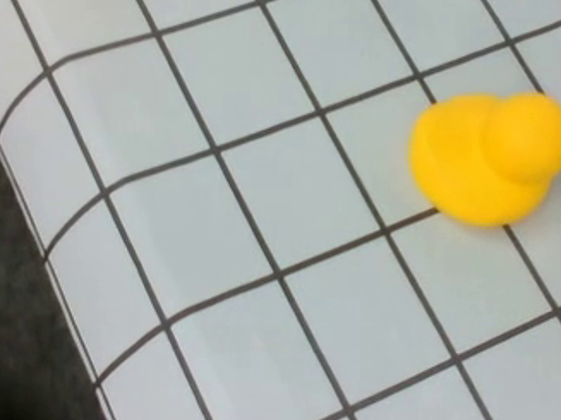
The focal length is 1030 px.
(1) Distance of the yellow duck seen at <488, 160> from the lens, in centimetres?
Solution: 34.6 centimetres
(2) Estimate depth: the spot at pixel <218, 45>. Answer in centimetres.
Solution: 37.9 centimetres
(3) Find the distance between the yellow duck seen at <488, 160> and the spot at pixel <55, 131>. Answer in centimetres.
Solution: 15.1 centimetres
(4) What's the depth of the spot at pixel <515, 28> in this frame, in centimetres?
Solution: 39.7 centimetres
(5) Quick one: depth of the spot at pixel <52, 232>, in centimetres?
Solution: 36.9 centimetres
(6) Work out how far the spot at pixel <52, 232> is from the spot at pixel <210, 119>. Answer in centimetres.
Solution: 6.8 centimetres
(7) The spot at pixel <210, 119> closer than 50 centimetres to the lens?
Solution: yes
